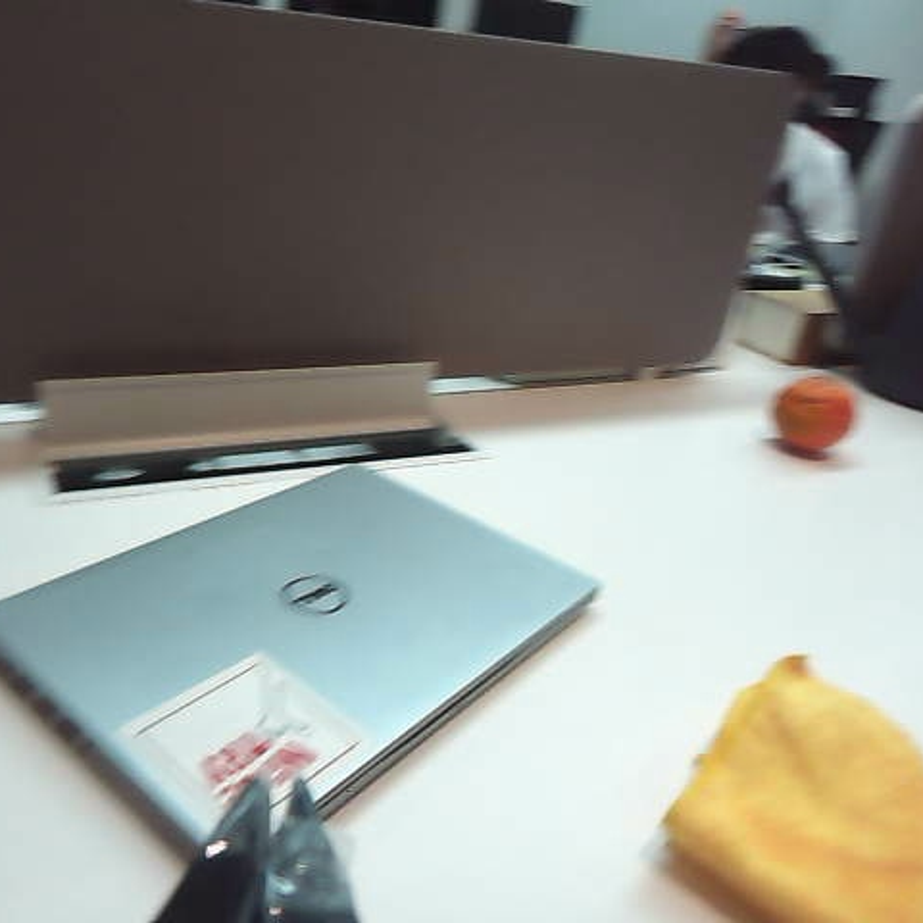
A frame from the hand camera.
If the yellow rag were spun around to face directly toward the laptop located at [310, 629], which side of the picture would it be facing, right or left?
left
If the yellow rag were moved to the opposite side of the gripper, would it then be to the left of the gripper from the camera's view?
yes
